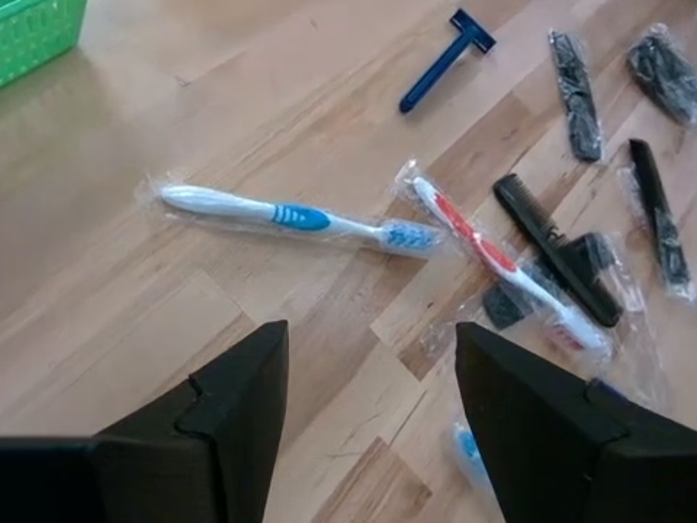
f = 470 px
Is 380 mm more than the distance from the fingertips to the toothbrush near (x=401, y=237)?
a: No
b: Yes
b

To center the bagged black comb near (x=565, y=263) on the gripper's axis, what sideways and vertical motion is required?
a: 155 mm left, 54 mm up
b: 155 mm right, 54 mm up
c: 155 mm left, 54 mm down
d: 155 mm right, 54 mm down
d

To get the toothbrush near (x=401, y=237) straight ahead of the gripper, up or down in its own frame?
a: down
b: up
a

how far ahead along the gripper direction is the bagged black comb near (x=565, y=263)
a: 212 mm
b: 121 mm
a

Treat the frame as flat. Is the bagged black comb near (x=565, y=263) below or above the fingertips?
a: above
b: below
a

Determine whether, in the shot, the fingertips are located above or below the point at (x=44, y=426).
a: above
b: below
a

